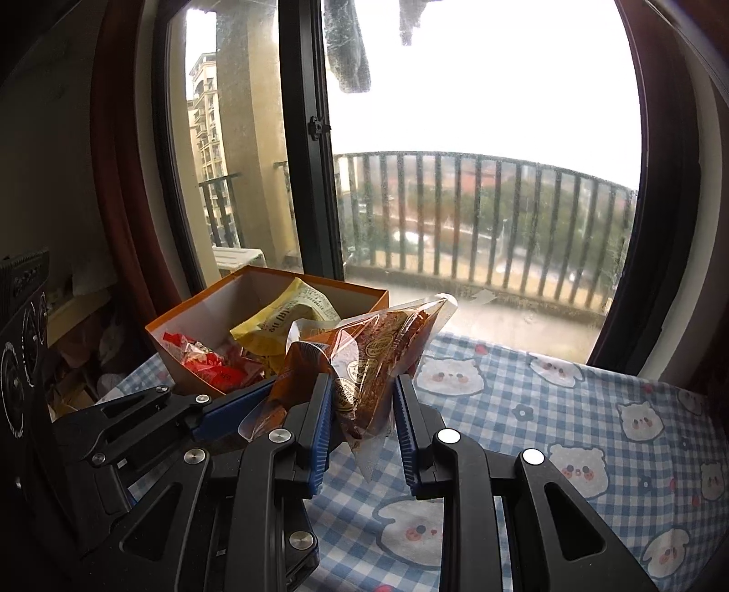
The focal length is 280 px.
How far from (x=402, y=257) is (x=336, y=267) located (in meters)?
0.185

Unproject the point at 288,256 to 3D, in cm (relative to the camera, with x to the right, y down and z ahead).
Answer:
(-72.8, -54.2, 263.0)

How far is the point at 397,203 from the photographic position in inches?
23.62

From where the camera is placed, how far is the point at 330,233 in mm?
690

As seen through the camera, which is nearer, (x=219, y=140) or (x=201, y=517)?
(x=201, y=517)

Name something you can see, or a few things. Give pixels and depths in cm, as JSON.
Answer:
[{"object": "open orange box", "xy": [192, 314], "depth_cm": 39.6}]

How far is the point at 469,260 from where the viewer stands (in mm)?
589

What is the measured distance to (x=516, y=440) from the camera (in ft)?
0.907

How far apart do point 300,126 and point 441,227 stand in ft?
1.289

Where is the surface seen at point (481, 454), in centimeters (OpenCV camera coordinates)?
(3.3, 4.0, 6.7)

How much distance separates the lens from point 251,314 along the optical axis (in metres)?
0.516

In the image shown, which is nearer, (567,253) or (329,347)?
(329,347)

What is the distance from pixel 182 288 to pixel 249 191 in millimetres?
1498

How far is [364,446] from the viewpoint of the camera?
0.370ft

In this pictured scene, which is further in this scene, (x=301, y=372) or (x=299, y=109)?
(x=299, y=109)

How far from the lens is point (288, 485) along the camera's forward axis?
0.063 m

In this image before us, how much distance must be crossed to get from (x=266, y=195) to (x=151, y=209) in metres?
1.452

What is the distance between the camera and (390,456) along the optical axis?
28.3 centimetres
